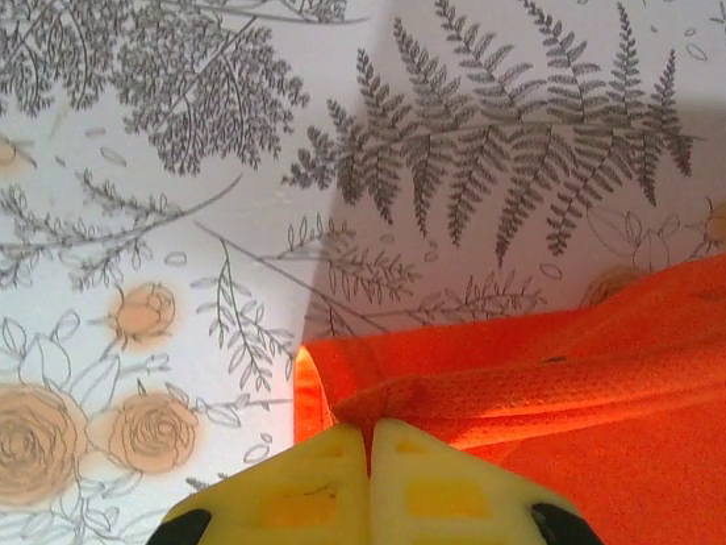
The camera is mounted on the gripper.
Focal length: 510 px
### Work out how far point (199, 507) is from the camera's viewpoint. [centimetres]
I'd estimate 6.5 cm.

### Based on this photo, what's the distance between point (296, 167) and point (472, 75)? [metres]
0.073 m or so.

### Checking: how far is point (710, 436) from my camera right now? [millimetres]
198 mm from the camera.

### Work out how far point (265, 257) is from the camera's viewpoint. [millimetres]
That's 174 mm.

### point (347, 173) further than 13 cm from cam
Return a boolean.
True

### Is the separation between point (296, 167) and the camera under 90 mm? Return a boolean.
False

